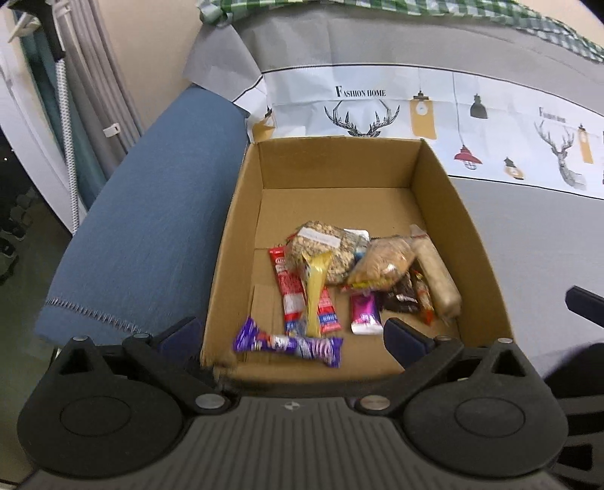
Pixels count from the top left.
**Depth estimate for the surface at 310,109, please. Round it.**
60cm.

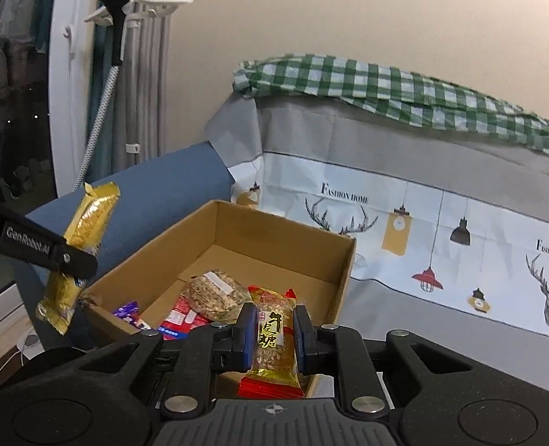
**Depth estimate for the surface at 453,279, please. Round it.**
64cm.

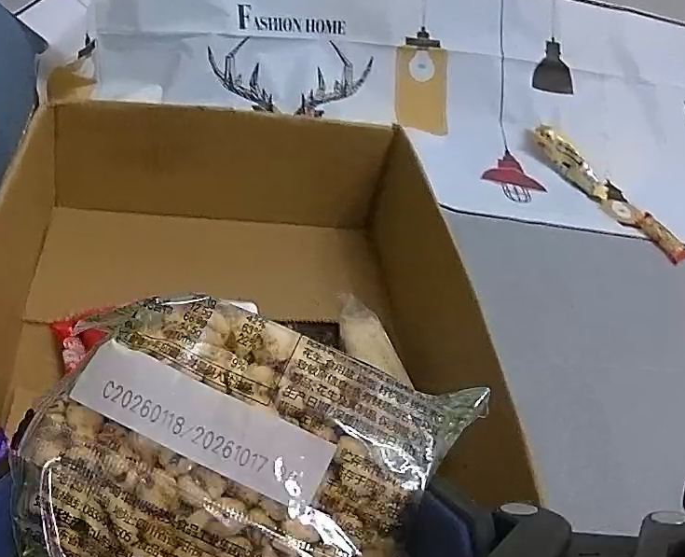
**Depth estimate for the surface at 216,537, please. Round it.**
11cm.

